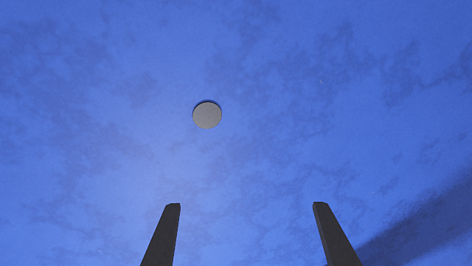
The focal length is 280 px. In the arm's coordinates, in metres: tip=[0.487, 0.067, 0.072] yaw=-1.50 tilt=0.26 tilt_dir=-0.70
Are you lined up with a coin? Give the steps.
Coin: at (206, 114)
Going straight down, the gripper lands at: (216, 116)
Error right in the picture ≈ -0.008 m
Error up in the picture ≈ 0.003 m
Picture right, in the arm's axes = (cos(yaw), sin(yaw)) = (cos(-1.50), sin(-1.50)) = (0.071, -0.997)
Picture up, in the arm's axes = (-sin(yaw), cos(yaw)) = (0.997, 0.071)
Move = error right × picture right + error up × picture up = -0.008 × (0.071, -0.997) + 0.003 × (0.997, 0.071) = (0.002, 0.008) m
Target = tip + move = (0.487, 0.067) + (0.002, 0.008) = (0.489, 0.075) m
Length of the move = √(0.002² + 0.008²) = 0.008 m
Lined up (within 0.02 m)? 0.008 < 0.02, so yes
